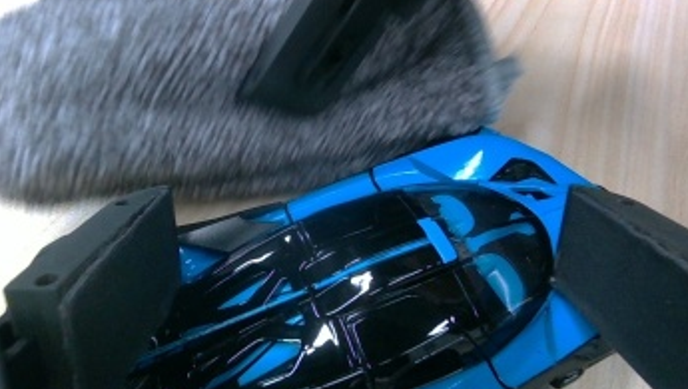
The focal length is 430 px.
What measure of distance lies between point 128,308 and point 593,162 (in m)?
0.15

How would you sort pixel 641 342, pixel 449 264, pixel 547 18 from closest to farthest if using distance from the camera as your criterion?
pixel 641 342, pixel 449 264, pixel 547 18

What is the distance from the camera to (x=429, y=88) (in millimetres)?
125

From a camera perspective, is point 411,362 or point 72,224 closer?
point 411,362

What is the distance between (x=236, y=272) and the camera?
9.2 centimetres

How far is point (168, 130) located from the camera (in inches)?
4.31

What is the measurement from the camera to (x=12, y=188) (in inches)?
4.02

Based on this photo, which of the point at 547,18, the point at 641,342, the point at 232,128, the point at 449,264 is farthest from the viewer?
the point at 547,18

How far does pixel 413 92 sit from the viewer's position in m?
0.12

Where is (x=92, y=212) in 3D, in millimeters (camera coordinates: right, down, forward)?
(-79, 6, 132)

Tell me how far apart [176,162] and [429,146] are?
70 mm

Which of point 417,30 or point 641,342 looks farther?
point 417,30

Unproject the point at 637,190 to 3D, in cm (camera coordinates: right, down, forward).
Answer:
(9.8, -0.1, 14.8)

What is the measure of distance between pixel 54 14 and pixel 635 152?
0.619 ft

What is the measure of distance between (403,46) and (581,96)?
96 mm

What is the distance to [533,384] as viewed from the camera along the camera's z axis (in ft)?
0.29

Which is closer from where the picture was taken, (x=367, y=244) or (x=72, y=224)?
(x=367, y=244)

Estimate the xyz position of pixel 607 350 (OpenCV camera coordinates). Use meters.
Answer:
(0.055, 0.032, 0.093)

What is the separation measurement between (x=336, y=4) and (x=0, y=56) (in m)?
0.08

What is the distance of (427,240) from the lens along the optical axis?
0.305 ft

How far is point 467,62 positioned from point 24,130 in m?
0.12

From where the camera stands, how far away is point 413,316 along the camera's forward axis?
0.281 ft

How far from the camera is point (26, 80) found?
10.0cm
